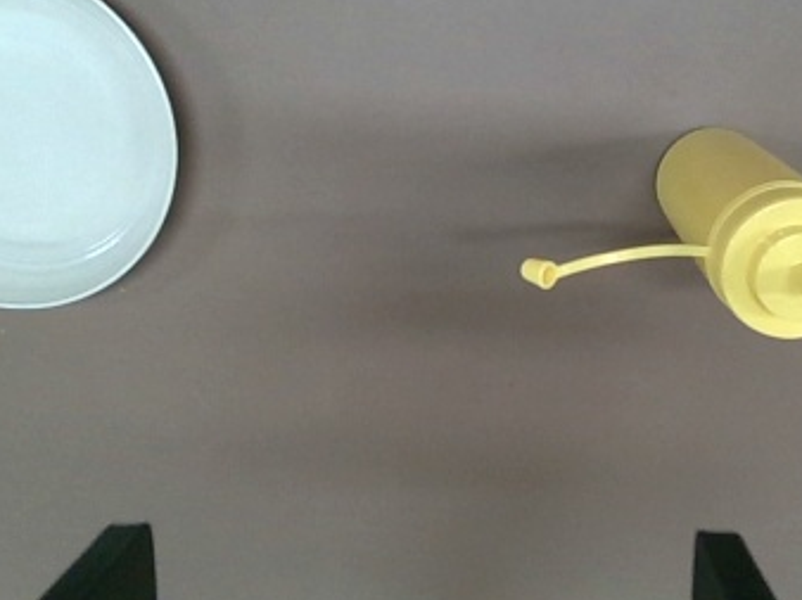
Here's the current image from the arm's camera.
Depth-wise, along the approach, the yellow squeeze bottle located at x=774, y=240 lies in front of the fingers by 20.3 cm.
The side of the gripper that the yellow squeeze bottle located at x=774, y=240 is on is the right.
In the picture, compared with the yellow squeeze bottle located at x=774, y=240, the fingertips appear lower.
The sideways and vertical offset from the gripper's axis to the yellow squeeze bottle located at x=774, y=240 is 12.5 cm right and 2.8 cm up.
